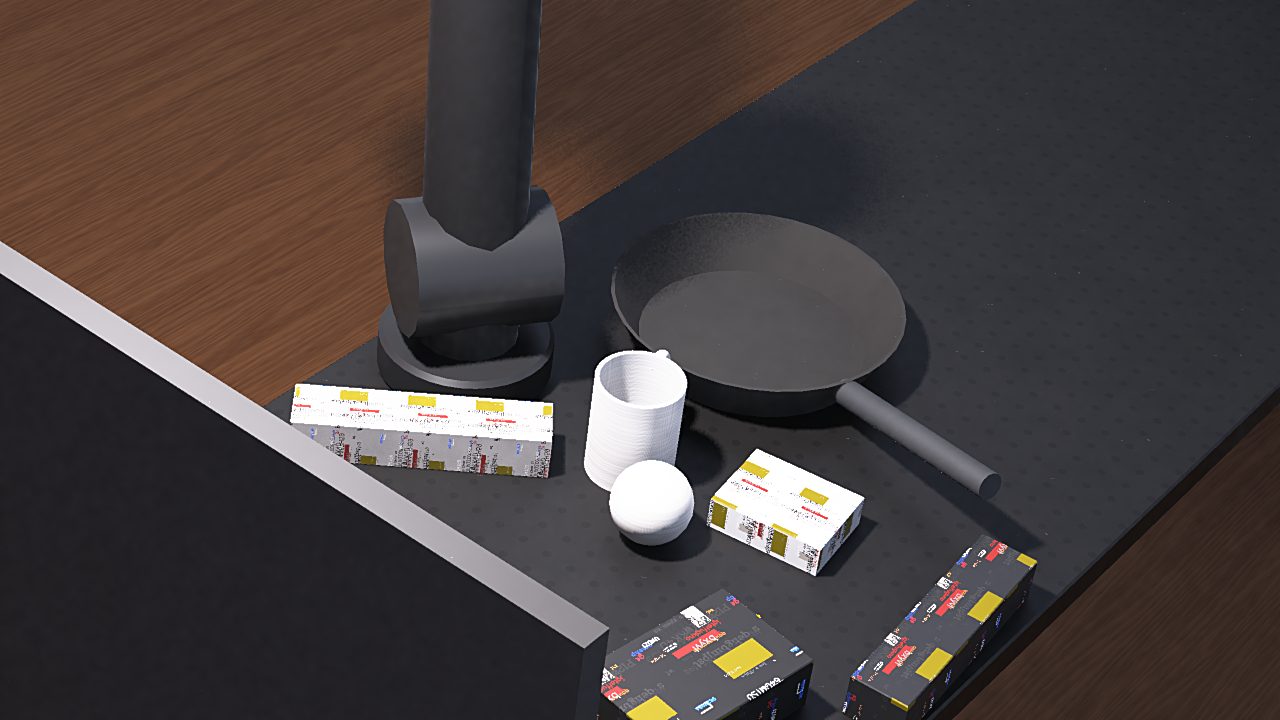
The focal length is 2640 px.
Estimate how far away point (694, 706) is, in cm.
175.5
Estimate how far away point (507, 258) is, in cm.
198.2
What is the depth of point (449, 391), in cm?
201.8
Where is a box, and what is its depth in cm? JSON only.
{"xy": [427, 429], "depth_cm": 196.3}
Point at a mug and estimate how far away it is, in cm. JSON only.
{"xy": [633, 414], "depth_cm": 193.7}
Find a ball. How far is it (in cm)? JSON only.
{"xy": [651, 502], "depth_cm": 190.3}
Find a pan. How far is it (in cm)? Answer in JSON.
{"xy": [775, 324], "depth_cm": 216.8}
